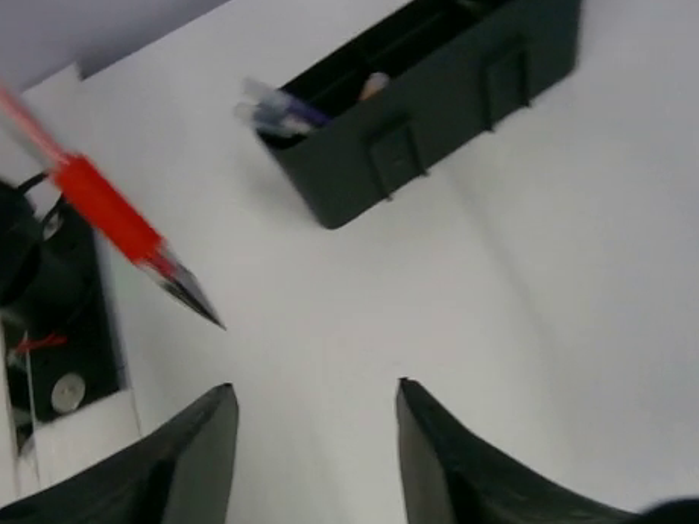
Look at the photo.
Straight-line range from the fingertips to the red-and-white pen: 7.5 cm.
